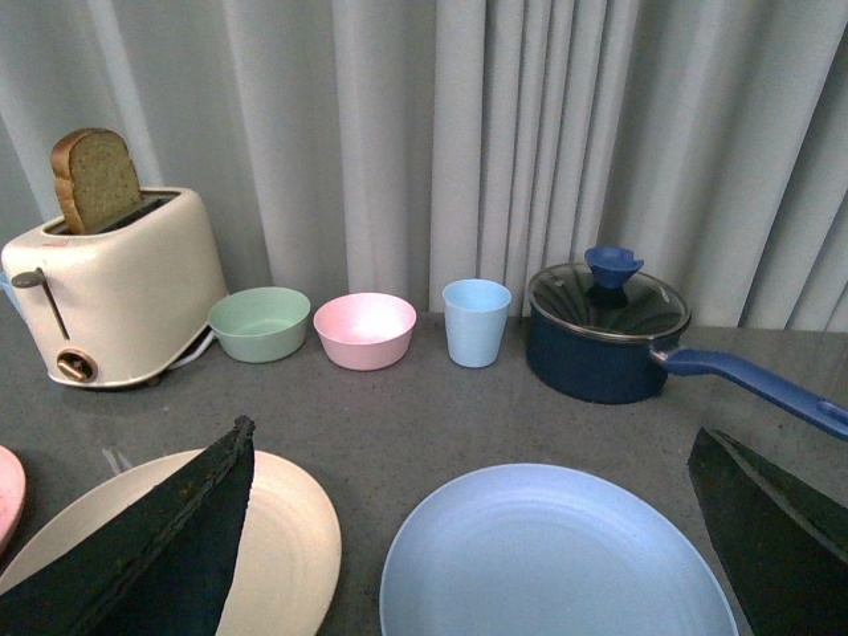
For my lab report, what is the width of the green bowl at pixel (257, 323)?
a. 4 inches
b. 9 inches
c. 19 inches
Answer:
a
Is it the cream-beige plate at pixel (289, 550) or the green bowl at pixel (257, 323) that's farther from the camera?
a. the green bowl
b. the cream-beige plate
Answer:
a
